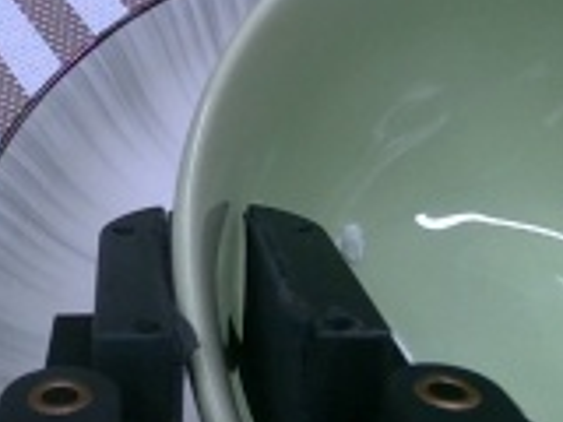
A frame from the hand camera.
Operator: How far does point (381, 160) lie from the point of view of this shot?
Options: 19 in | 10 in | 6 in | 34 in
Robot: 6 in
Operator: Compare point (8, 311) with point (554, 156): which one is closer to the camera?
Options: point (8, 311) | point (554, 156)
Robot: point (8, 311)
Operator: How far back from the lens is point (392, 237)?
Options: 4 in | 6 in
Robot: 6 in
